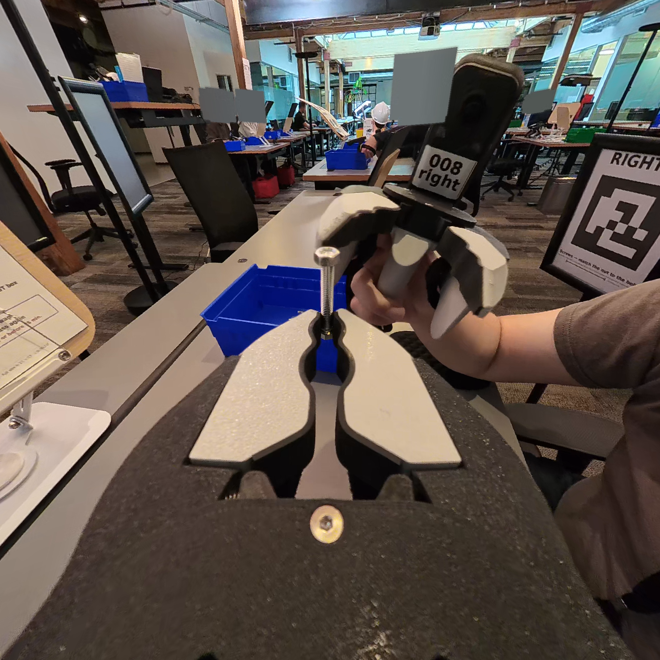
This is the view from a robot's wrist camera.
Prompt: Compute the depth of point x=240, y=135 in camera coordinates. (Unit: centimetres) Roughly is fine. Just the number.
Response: 426

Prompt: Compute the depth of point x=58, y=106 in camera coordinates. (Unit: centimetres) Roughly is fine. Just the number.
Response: 134

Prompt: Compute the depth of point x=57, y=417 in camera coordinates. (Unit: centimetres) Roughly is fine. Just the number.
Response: 43

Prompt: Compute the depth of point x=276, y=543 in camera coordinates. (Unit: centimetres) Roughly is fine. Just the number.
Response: 5

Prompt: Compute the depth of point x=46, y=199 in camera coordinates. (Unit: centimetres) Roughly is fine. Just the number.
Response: 256

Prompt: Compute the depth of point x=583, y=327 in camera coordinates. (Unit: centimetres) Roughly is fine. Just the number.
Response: 32

